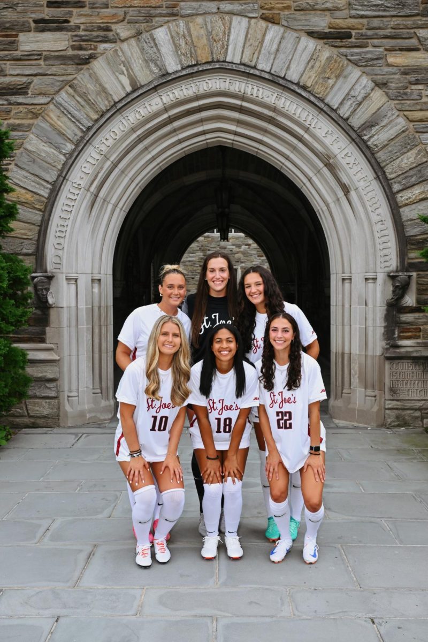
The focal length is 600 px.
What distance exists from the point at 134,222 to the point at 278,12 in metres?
5.11

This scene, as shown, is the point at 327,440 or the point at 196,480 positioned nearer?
the point at 196,480

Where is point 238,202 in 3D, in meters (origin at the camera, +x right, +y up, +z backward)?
(0.58, 2.84, -14.38)

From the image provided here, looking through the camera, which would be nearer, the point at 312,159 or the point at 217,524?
the point at 217,524

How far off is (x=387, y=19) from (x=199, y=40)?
1827mm

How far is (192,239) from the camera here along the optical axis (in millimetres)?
18047

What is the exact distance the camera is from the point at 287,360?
10.2ft

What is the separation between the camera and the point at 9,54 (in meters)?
5.87

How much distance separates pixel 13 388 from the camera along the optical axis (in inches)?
213

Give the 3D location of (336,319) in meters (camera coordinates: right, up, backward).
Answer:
(1.28, 0.01, -6.27)

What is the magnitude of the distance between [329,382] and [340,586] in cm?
596

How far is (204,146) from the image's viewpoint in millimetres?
6520

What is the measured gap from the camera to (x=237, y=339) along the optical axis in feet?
10.0

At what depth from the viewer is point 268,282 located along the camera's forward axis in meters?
3.33

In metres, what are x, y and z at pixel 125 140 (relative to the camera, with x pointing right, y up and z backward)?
(-0.90, 1.83, -6.08)

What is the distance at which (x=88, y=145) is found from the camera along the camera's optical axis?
5965 mm

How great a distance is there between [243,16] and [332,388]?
12.6ft

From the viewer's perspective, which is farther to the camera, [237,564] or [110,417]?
[110,417]

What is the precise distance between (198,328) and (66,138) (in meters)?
3.40

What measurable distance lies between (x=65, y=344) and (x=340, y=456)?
2904mm

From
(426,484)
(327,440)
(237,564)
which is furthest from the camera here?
(327,440)

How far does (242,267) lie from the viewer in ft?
85.4

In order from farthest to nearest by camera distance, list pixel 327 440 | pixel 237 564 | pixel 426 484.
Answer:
pixel 327 440 → pixel 426 484 → pixel 237 564
